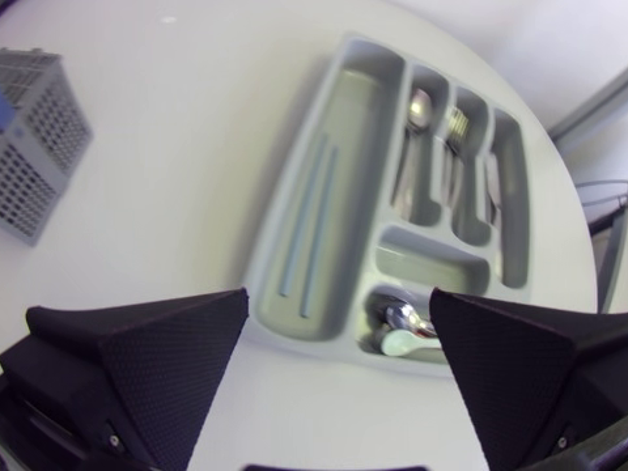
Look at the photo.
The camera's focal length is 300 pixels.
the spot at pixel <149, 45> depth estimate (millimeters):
308
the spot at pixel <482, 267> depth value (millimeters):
257
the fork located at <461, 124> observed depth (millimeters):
346
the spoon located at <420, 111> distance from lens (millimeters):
328
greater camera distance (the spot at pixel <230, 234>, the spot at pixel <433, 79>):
spot at pixel <433, 79>
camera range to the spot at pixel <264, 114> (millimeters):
305
